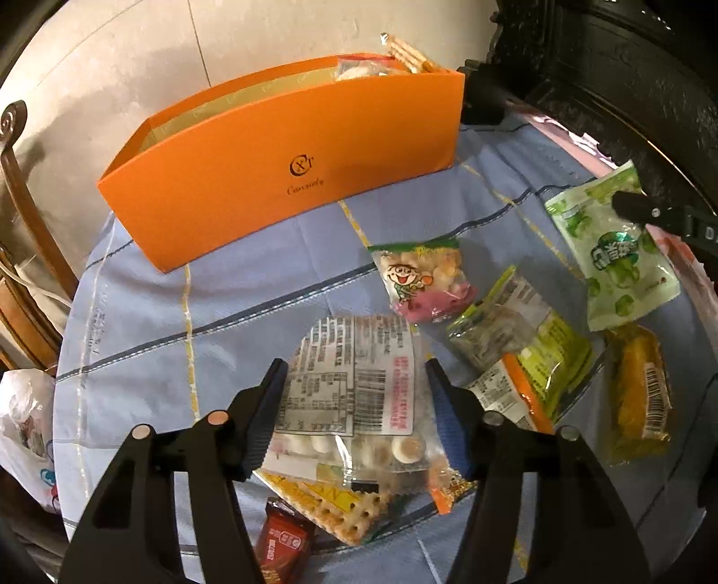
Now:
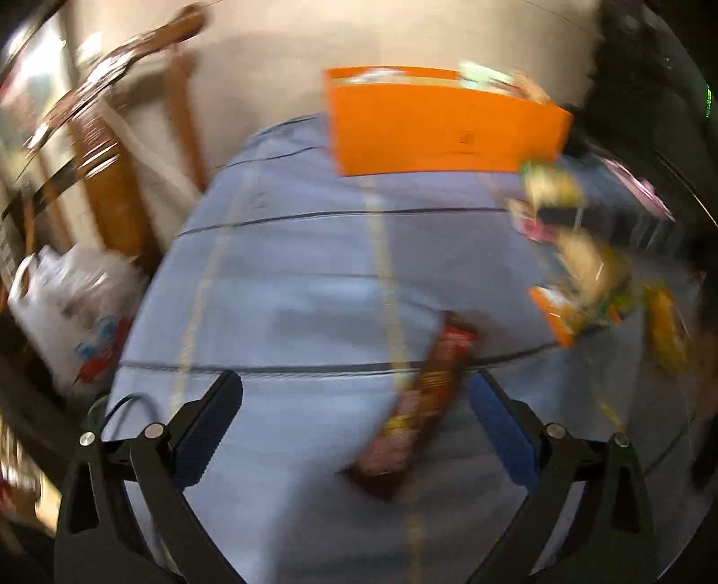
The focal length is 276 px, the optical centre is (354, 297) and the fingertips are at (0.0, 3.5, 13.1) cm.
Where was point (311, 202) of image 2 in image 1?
[135, 327]
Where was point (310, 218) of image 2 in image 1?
[134, 356]
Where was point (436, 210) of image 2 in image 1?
[262, 307]
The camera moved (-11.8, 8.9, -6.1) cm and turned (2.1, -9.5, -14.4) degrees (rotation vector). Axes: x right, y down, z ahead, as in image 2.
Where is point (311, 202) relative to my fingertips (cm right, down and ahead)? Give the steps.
Same point in image 1: (135, 327)
Lens distortion: too large to triangulate
Estimated depth ≈ 27.8 cm
Right of the camera ≈ -4.5 cm
Down from the camera ≈ -10.1 cm
Offset = (right, down, depth) - fingertips = (-4.5, -10.1, 27.8) - (0.0, 3.5, 13.1) = (-4.5, -13.6, 14.7) cm
Between the fingers? no
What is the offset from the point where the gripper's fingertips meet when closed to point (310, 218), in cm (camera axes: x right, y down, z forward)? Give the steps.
Same point in image 1: (134, 356)
Lens distortion: too large to triangulate
Estimated depth ≈ 26.2 cm
Right of the camera ≈ -4.3 cm
Down from the camera ≈ -7.8 cm
Offset = (right, down, depth) - fingertips = (-4.3, -7.8, 26.2) - (0.0, 3.5, 13.1) = (-4.3, -11.3, 13.1) cm
Between the fingers? no
